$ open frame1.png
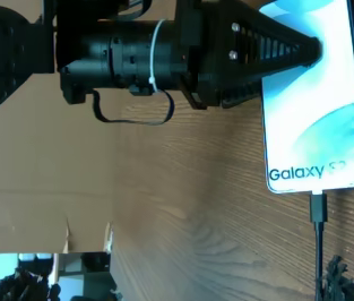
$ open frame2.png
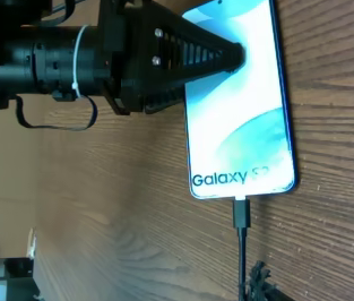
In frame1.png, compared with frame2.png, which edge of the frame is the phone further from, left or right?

Left.

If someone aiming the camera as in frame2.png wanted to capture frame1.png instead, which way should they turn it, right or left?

Left.

